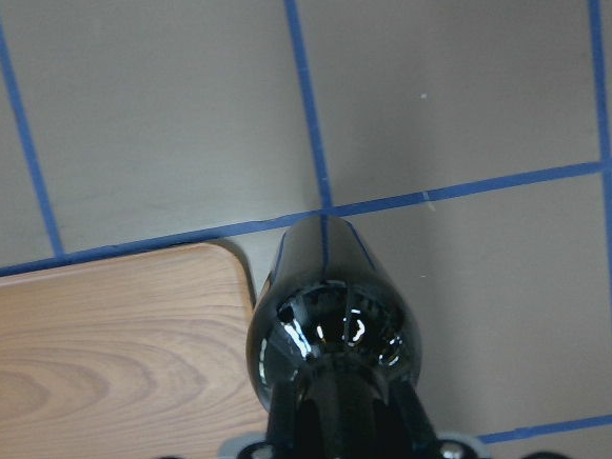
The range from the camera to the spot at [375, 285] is 7 inches.
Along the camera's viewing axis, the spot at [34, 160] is 17 inches out.
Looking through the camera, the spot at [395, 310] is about 7 inches away.
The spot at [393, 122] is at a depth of 16 inches.
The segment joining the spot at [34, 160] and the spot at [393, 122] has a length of 12 inches.
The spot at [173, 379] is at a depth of 18 inches.
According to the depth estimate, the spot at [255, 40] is 16 inches from the camera.
